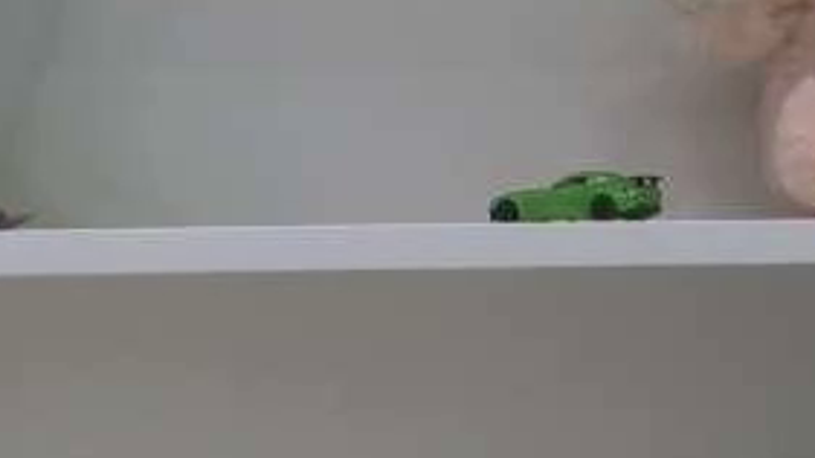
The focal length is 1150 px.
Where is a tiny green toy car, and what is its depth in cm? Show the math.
Position in the image: (598, 192)
Edge pixels: (496, 199), (659, 194)
Size in the image = sqrt((659 - 496)^2 + (199 - 194)^2) = 163 px
Real size ≈ 7.6 cm
Depth = focal length * real size / size in the image = 1150 * 7.6 / 163 = 53.6 cm
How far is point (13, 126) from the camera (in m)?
0.681
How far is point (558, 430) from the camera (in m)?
0.709
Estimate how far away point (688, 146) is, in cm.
69.5
